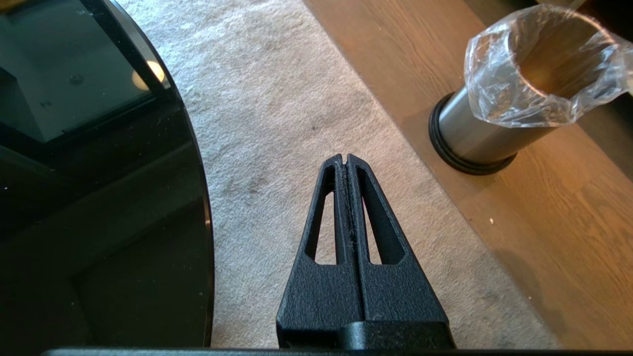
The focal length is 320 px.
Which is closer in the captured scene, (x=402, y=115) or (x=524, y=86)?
(x=524, y=86)

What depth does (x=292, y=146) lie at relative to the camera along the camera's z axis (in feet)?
2.549

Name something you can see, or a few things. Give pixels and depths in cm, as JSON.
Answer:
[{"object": "glossy black round tabletop", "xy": [99, 198], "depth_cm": 28.6}, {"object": "grey rug", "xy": [277, 99], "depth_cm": 81.4}]

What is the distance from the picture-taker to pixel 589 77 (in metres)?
0.548

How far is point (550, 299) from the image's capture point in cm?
70.5

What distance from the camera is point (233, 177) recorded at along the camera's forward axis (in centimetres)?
74.9

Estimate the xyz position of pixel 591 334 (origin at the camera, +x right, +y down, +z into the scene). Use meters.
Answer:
(0.585, 0.321, 0.689)

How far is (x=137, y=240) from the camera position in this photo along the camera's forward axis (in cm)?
27.7

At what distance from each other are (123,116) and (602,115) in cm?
108.5

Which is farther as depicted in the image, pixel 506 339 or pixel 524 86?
pixel 506 339

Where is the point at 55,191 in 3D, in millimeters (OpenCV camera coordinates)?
(-233, 6, 285)

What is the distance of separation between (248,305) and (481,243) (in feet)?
1.742

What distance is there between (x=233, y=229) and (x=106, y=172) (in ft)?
1.424

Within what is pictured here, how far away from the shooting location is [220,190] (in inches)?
29.04

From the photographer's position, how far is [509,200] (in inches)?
30.24

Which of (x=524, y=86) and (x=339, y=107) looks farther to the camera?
(x=339, y=107)

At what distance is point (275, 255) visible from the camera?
701 mm

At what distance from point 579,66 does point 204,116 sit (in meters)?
0.775
